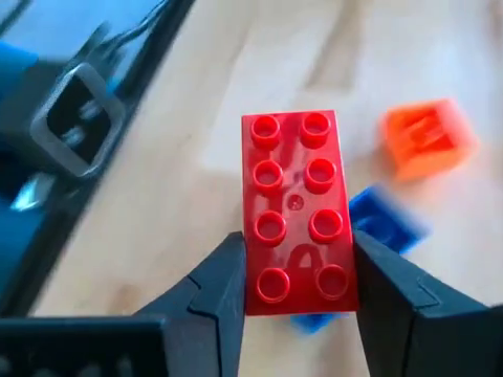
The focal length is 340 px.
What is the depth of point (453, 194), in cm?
17.1
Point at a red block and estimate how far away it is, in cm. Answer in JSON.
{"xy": [302, 275], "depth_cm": 9.3}
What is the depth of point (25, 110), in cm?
15.0
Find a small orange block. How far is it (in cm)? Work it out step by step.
Location: (430, 142)
Endpoints: (419, 103), (438, 172)
Size in the image = sqrt((438 - 419)^2 + (172 - 103)^2) = 72 px
Real size: about 3.6 cm
Depth = focal length * real size / size in the image = 340 * 3.6 / 72 = 17.0 cm
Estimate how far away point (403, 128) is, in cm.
16.8
